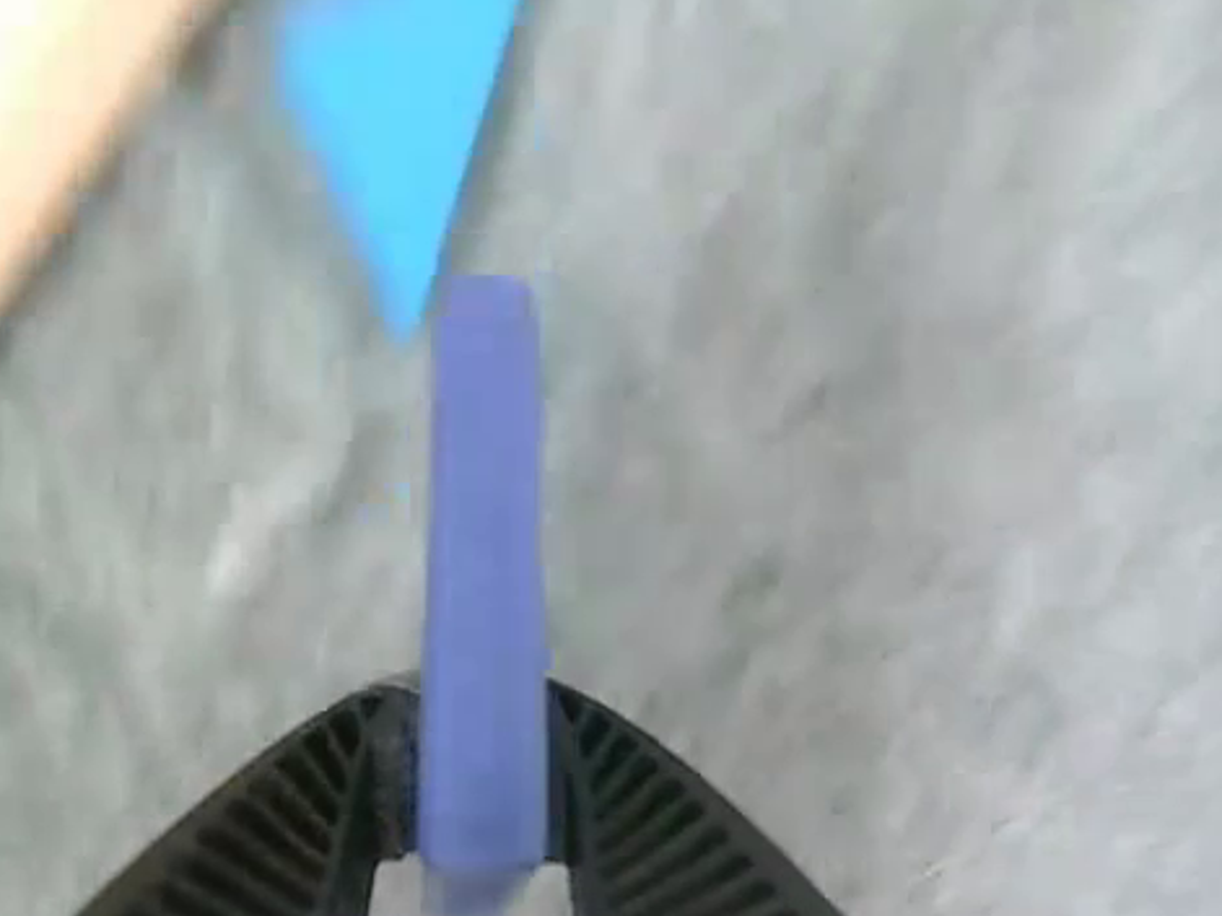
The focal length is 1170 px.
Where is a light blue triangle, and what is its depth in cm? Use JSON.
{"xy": [398, 79], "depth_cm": 14.0}
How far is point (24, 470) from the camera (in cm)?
14.8
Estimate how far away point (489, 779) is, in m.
0.115
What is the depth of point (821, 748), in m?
0.210
